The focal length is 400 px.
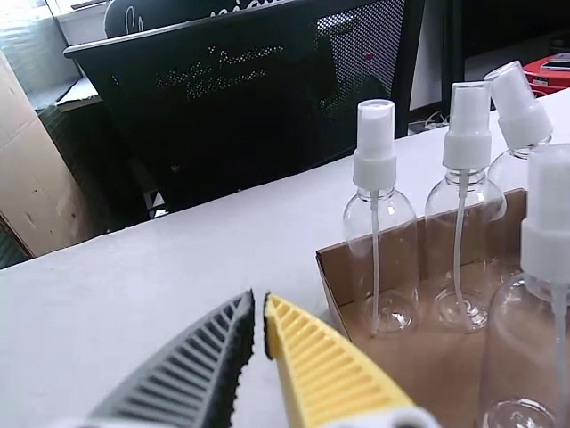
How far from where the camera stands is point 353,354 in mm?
95

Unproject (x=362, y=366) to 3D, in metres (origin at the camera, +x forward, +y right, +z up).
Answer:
(0.091, 0.020, -0.035)

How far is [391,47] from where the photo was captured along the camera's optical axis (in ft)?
2.001

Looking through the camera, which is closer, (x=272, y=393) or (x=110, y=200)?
(x=272, y=393)

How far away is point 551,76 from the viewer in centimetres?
118.0

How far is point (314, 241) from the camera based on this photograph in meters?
0.393

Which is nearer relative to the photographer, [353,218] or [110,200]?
[353,218]

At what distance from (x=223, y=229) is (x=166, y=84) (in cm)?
22.0

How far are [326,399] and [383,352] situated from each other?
204mm

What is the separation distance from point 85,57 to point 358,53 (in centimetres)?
36.6

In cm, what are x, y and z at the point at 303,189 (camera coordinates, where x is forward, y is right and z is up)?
(46.5, 3.1, 2.3)

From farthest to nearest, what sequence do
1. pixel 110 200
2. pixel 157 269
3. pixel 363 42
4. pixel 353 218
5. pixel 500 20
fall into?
1. pixel 500 20
2. pixel 110 200
3. pixel 363 42
4. pixel 157 269
5. pixel 353 218

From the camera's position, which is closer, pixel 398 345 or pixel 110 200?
pixel 398 345

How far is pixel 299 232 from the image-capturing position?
0.408 m

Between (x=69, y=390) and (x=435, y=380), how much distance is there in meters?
0.260

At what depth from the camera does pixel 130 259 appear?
0.416 meters

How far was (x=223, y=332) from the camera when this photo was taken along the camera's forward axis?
4.01 inches

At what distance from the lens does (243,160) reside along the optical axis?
2.052 ft

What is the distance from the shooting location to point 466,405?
0.771ft

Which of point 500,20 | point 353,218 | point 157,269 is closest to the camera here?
point 353,218

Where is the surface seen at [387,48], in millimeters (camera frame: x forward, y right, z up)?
(609, 167, 241)

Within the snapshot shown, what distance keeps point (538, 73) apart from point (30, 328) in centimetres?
140.9

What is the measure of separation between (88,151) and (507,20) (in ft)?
5.401
